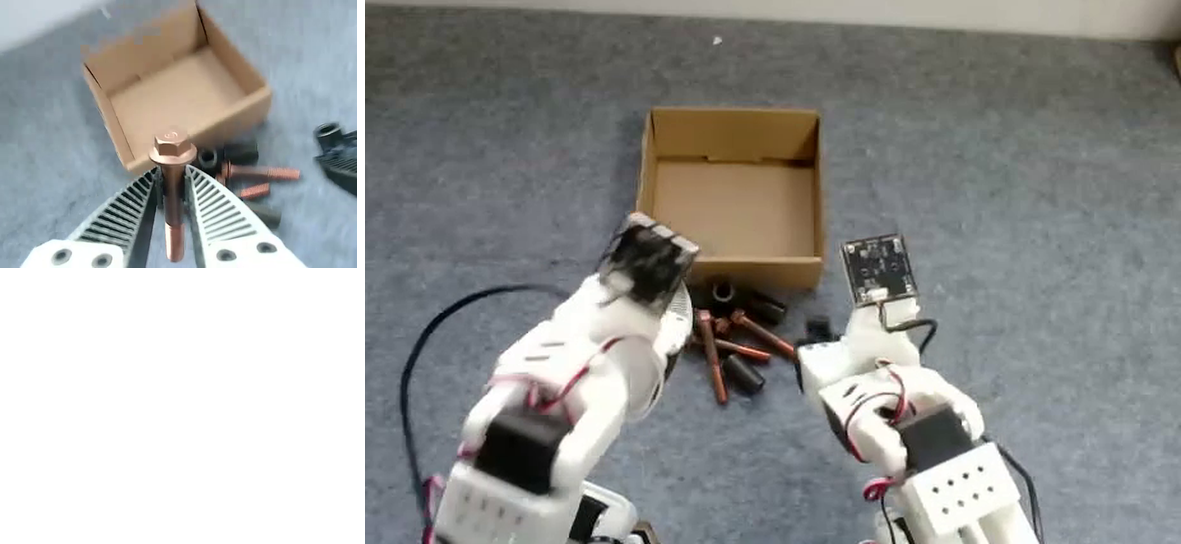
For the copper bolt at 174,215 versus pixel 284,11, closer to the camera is the copper bolt at 174,215.
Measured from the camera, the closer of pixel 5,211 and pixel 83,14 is pixel 5,211.
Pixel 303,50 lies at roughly 305 mm from the camera.
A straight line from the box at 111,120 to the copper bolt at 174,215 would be 178 mm long.
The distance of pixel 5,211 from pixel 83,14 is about 305 mm.
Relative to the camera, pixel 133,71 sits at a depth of 319 mm.
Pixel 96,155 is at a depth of 293 mm.
